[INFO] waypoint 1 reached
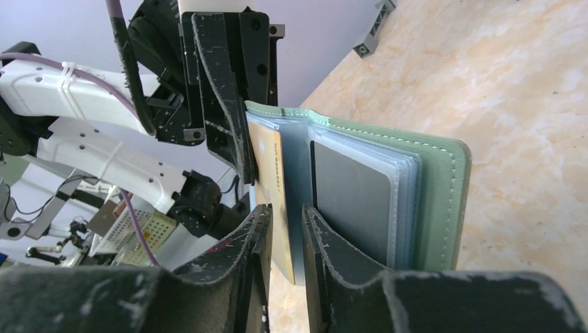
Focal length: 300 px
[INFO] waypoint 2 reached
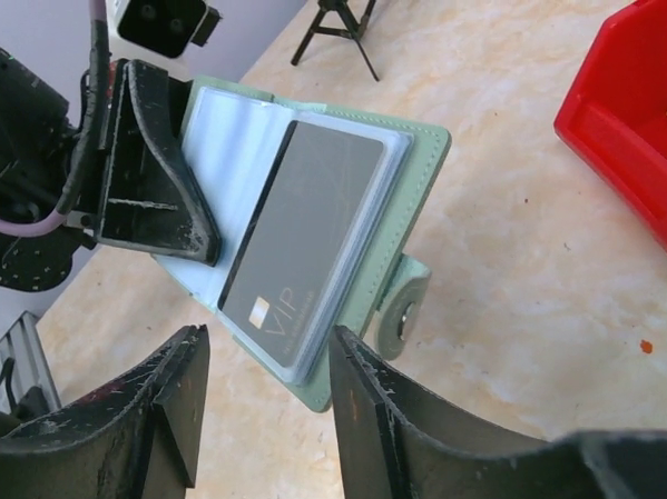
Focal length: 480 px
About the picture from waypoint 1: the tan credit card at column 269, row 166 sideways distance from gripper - Left 0.009 metres
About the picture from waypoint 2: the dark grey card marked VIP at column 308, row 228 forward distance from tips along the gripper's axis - 0.048 metres
